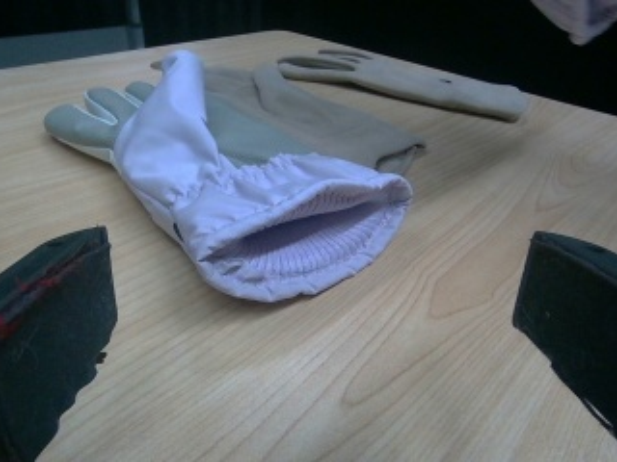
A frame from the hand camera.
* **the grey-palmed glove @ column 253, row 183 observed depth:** 191 millimetres.
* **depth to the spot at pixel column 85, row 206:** 221 millimetres.
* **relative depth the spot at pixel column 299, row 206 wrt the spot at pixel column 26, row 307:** 111 millimetres.
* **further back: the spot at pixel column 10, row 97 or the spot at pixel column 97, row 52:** The spot at pixel column 97, row 52.
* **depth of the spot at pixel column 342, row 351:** 161 millimetres.
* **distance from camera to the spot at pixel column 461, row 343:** 170 millimetres.
